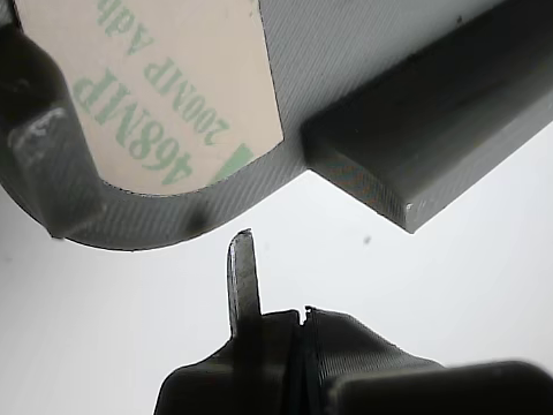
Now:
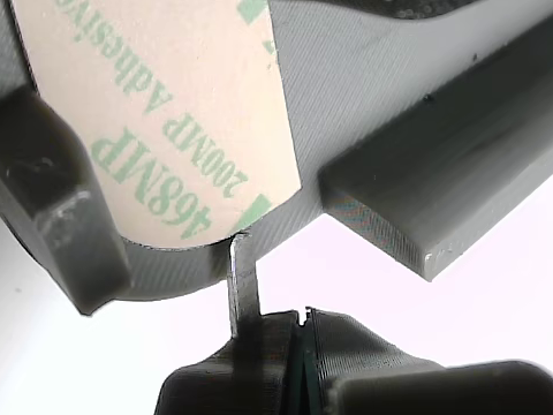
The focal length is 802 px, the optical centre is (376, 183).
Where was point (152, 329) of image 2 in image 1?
[141, 302]
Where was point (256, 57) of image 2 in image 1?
[237, 4]
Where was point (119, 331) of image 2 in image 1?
[108, 303]
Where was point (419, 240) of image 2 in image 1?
[401, 190]
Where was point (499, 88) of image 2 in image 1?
[483, 48]
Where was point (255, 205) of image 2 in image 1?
[236, 155]
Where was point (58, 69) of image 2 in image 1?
[42, 8]
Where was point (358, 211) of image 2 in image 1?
[341, 164]
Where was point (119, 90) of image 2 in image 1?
[101, 31]
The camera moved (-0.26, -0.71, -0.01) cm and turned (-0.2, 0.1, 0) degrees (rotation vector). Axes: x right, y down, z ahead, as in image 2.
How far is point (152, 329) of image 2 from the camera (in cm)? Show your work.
In image 1: (141, 302)
Lens distortion: too large to triangulate
Depth ≈ 17.9 cm
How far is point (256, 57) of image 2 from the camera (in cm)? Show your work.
In image 1: (237, 4)
Lens distortion: too large to triangulate
Depth ≈ 9.5 cm
